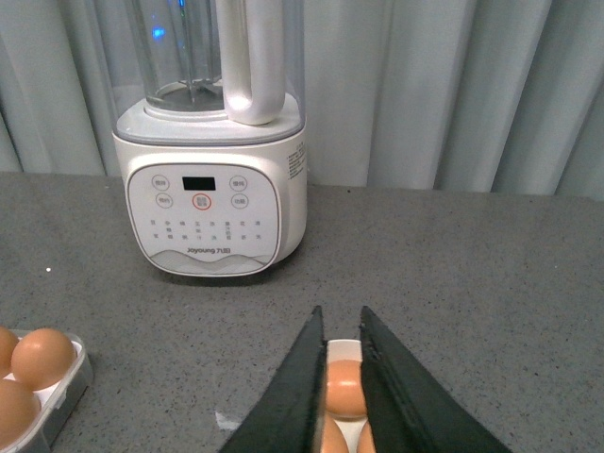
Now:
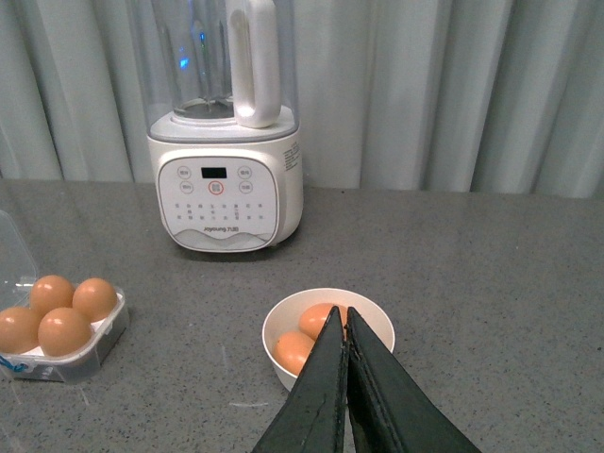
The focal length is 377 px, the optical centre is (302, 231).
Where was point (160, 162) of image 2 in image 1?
[130, 169]
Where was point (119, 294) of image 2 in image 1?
[78, 345]
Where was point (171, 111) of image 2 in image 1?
[143, 99]
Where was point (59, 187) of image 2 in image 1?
[16, 181]
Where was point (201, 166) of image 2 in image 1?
[182, 175]
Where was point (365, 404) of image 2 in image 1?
on the gripper
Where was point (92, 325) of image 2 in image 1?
[39, 394]
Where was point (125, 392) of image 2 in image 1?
out of view
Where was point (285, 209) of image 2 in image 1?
[288, 225]
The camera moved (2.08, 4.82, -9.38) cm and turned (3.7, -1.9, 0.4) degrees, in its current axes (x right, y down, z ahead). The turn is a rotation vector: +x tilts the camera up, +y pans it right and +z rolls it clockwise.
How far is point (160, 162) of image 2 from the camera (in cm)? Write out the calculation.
In image 1: (130, 169)
Lens distortion: small
Corrected for the turn = (130, 169) rotated by (-3.7, 1.9, -0.4) degrees = (146, 196)
Disparity in y = 196 - 162 = 34 px
Pixels from centre = 196 - 231 = -35 px
Depth = (focal length * move down - pixels from centre * move ahead) / disparity = (377 * 4.82 - (-35) * (-9.38)) / 34 = (1817.14 - 328.3) / 34 = 1488.84 / 34 = 43.8 cm
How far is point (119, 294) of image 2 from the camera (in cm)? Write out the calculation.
In image 1: (78, 345)
Lens distortion: small
Corrected for the turn = (78, 345) rotated by (-3.7, 1.9, -0.4) degrees = (91, 371)
Disparity in y = 371 - 294 = 77 px
Pixels from centre = 371 - 231 = 140 px
Depth = (focal length * move down - pixels from centre * move ahead) / disparity = (377 * 4.82 - 140 * (-9.38)) / 77 = (1817.14 - (-1313.2)) / 77 = 3130.34 / 77 = 40.7 cm
